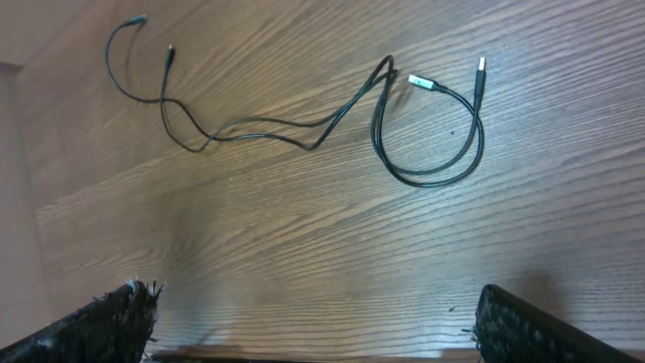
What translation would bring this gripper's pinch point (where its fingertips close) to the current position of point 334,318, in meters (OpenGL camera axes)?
(0.020, -0.151, -0.344)

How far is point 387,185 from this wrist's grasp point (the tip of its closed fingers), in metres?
0.313

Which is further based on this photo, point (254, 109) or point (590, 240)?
point (254, 109)

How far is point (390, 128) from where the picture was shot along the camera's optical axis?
15.38 inches

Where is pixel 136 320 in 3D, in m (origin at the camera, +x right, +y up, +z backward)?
(-0.048, -0.037, -0.085)

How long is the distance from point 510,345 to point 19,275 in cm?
109.6

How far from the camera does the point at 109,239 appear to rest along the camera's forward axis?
694 millimetres

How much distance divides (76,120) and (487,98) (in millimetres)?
836

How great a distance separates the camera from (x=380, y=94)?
39.5 cm

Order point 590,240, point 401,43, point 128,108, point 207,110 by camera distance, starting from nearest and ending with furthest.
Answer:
point 590,240 → point 401,43 → point 207,110 → point 128,108

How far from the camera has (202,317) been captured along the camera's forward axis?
565mm

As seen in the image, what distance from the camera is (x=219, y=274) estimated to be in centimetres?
54.0

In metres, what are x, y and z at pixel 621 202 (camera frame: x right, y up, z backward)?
(0.271, -0.020, -0.292)

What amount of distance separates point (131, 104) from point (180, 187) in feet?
0.696

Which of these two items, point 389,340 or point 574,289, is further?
point 389,340

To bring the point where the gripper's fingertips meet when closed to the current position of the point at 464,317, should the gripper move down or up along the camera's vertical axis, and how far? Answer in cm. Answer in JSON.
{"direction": "down", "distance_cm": 11.7}

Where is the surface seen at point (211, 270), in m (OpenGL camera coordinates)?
(-0.183, -0.153, -0.549)

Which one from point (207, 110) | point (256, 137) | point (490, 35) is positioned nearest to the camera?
point (490, 35)

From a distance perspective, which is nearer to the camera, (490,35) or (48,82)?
(490,35)

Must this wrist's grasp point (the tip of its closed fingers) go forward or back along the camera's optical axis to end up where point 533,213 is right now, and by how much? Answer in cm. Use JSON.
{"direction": "forward", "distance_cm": 22.9}

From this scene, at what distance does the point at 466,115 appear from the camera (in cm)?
35.0

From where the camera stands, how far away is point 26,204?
0.859 m

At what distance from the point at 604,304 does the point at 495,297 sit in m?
0.316

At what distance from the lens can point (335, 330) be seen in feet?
1.440

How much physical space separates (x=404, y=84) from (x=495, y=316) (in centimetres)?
33.3

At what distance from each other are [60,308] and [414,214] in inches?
36.26

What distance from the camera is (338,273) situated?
0.433 metres
